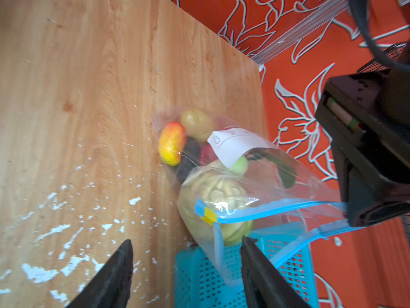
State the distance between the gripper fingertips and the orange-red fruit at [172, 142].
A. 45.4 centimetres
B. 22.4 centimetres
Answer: B
